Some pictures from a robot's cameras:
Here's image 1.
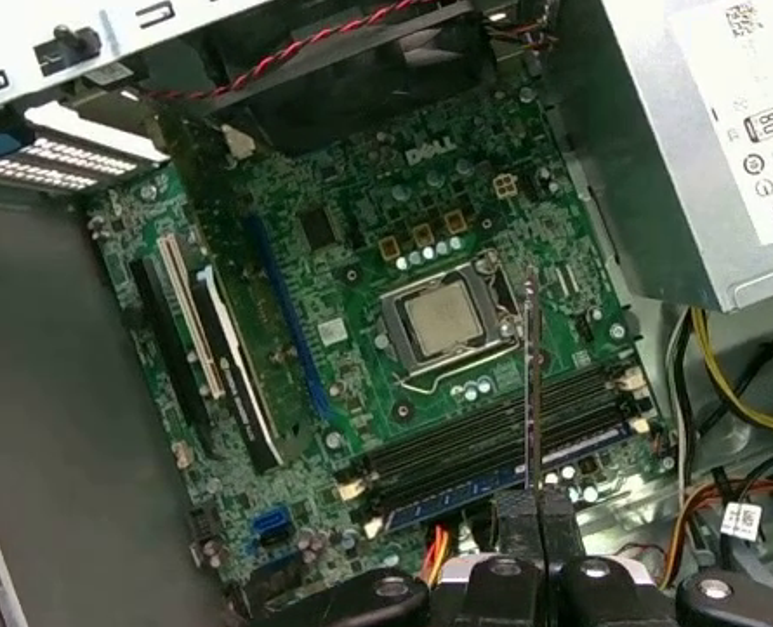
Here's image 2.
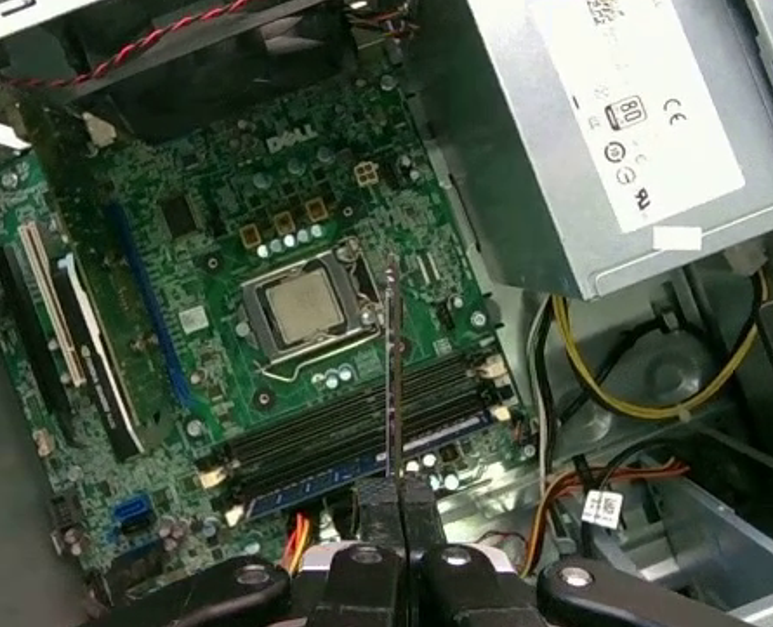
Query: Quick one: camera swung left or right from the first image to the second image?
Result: right
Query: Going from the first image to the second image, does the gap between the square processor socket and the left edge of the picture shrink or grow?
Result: shrink
